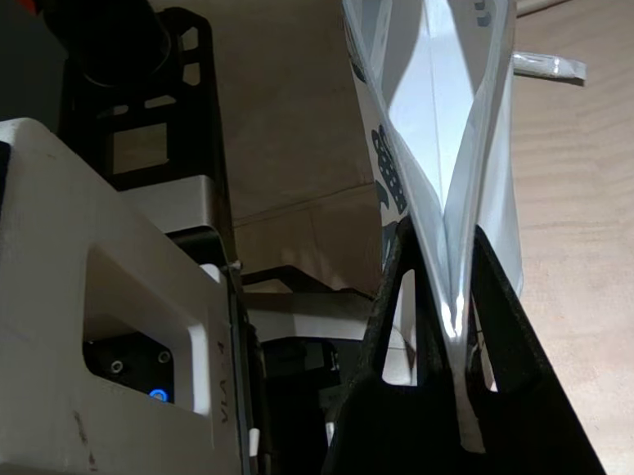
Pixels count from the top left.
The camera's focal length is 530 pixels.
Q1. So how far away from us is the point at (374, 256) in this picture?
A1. The camera is 1142mm from the point at (374, 256).

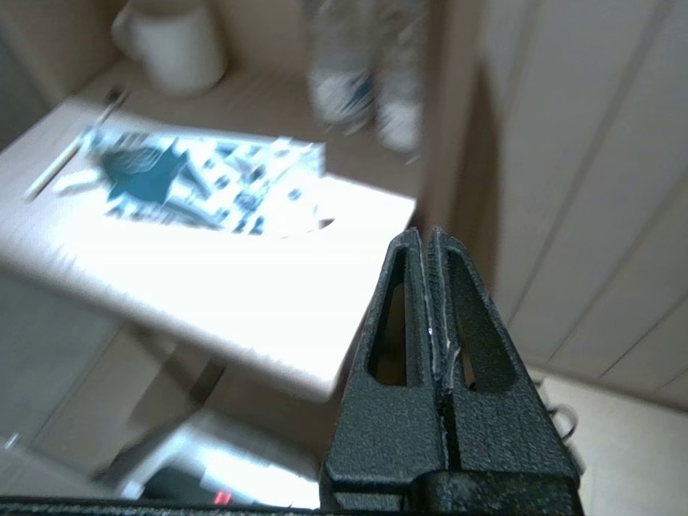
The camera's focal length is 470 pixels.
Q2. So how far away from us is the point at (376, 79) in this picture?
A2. The camera is 488mm from the point at (376, 79).

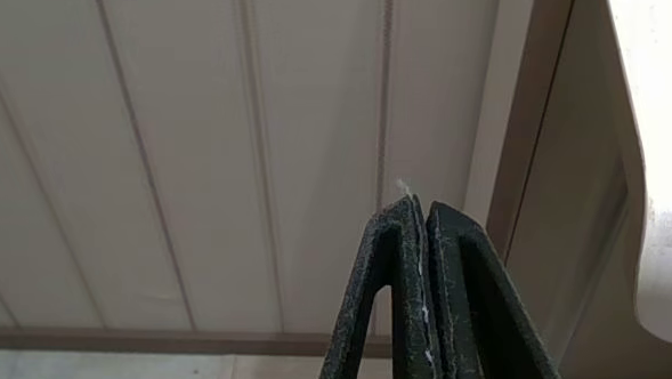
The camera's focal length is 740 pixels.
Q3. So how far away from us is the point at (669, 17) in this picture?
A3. The camera is 360mm from the point at (669, 17).

